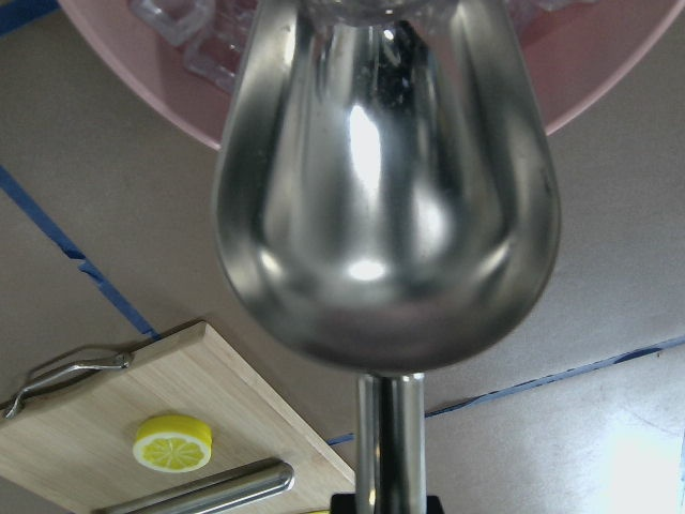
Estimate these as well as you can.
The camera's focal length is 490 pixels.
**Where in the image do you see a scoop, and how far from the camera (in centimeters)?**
(385, 205), 9.8 cm

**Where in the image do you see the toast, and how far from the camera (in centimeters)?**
not found

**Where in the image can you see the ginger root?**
not in the image

